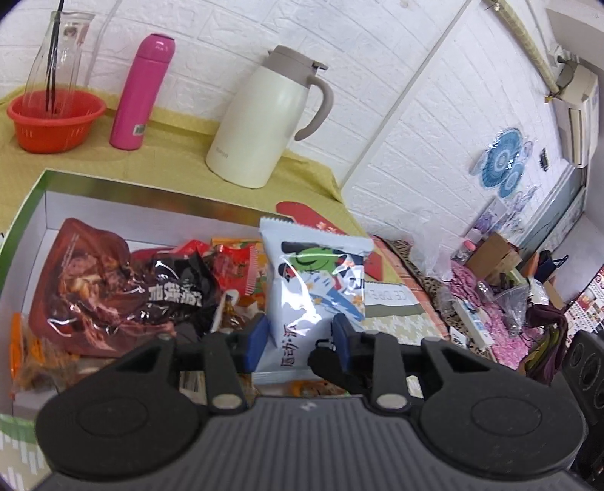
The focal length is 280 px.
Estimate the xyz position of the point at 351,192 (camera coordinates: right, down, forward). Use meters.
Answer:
(0.115, -0.170, 0.791)

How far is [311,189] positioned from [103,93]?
0.52 m

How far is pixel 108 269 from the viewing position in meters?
0.17

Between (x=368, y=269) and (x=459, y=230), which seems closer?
(x=368, y=269)

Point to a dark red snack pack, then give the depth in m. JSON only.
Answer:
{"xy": [87, 287], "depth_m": 0.141}

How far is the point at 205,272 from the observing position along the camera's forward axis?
0.22 meters

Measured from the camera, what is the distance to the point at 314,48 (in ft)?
1.54

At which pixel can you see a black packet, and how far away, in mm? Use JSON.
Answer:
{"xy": [177, 295], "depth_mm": 183}

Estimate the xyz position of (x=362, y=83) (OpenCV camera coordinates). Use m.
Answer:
(0.120, -0.392, 0.565)

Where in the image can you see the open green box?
(34, 196)

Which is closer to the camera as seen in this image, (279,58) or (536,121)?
(279,58)

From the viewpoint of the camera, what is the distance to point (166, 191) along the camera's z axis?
0.24 metres

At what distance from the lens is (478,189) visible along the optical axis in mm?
1053

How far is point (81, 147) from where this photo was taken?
1.027ft

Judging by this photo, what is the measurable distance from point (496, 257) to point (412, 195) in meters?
0.76

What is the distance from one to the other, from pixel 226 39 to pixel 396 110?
0.46 meters

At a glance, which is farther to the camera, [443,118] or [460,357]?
[443,118]

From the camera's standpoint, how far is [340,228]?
0.57 metres

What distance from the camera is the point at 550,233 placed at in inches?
84.68

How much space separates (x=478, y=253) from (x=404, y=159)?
0.90 m
